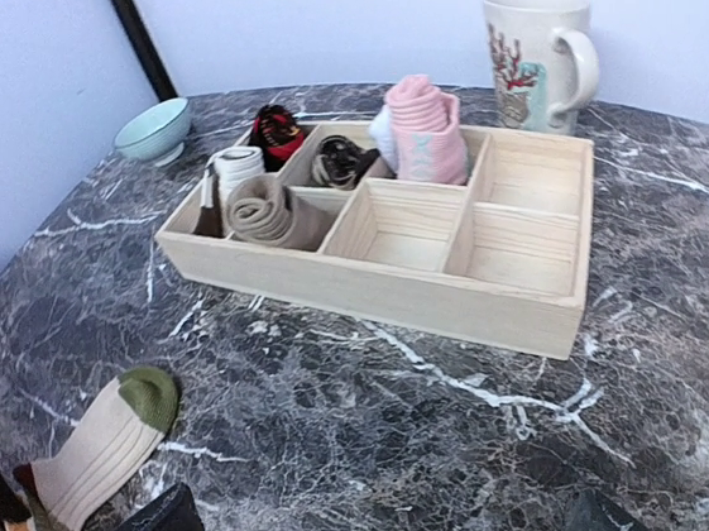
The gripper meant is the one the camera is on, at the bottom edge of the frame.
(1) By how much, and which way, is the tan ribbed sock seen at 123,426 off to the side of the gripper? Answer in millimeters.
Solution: left: 190 mm
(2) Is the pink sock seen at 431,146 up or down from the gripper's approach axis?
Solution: up
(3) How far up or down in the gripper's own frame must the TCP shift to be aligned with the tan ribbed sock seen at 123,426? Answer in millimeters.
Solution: down: 112 mm
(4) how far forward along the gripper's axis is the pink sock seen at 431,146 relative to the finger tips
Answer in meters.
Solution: 0.216 m
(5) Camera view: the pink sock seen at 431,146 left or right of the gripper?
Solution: right
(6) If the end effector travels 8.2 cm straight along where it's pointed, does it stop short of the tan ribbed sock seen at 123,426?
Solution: yep
